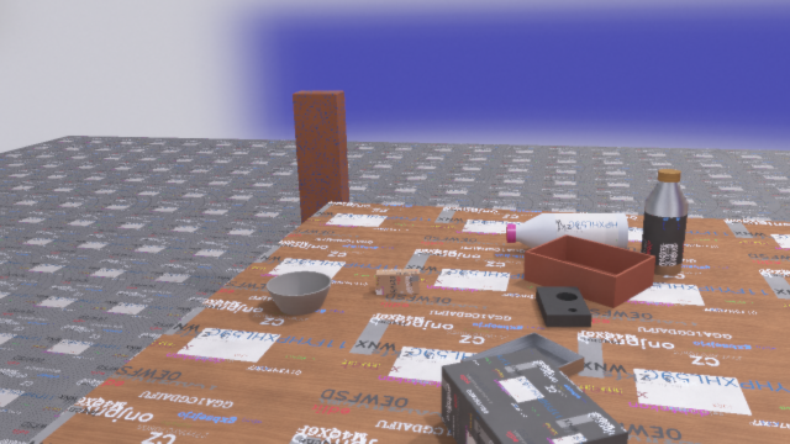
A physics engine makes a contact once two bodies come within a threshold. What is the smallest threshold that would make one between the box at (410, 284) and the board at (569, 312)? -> 15.6 cm
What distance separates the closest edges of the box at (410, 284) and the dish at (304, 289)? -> 6.1 cm
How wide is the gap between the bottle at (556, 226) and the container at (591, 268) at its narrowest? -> 0.6 cm
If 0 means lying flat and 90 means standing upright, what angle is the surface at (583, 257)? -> 89°
